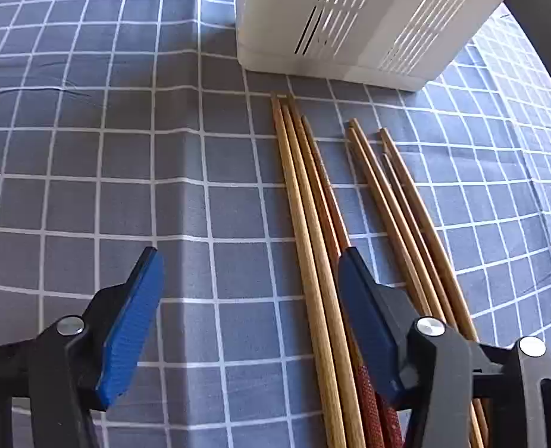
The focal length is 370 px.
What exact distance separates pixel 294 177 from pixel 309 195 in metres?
0.012

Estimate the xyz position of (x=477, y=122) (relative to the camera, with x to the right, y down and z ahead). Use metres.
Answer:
(0.153, -0.069, 0.237)

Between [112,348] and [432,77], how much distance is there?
0.230 metres

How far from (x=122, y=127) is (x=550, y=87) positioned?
0.426 meters

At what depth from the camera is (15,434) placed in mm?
108

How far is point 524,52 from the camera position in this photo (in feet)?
1.040

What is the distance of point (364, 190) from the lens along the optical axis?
0.191 meters

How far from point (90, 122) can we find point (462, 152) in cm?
22.8

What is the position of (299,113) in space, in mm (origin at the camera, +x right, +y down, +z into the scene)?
(14, -61, 196)

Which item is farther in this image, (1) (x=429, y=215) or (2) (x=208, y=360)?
(1) (x=429, y=215)

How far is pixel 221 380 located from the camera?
14.3 centimetres

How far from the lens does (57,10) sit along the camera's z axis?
0.178 m

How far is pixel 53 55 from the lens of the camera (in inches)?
6.60

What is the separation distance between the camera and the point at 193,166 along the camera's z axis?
0.170m

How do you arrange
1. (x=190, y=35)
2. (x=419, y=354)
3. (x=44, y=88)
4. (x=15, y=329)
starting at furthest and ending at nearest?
(x=190, y=35) > (x=44, y=88) > (x=15, y=329) > (x=419, y=354)

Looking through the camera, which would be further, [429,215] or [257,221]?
[429,215]

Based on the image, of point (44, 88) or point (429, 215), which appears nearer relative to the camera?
point (44, 88)

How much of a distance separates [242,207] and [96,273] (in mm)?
73

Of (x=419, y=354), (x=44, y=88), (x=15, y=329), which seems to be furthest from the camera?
(x=44, y=88)

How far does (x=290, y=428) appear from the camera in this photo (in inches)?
5.62

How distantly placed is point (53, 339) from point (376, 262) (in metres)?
0.149

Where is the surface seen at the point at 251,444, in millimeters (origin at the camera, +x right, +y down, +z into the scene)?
(-8, 95, 137)

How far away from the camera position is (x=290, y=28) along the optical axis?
165 mm
